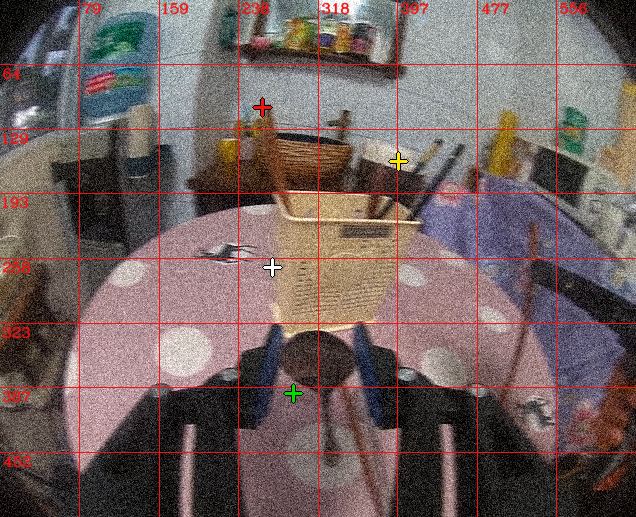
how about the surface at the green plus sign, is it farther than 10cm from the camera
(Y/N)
Y
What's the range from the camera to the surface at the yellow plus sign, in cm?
67.7
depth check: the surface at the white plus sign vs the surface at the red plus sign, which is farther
surface at the red plus sign
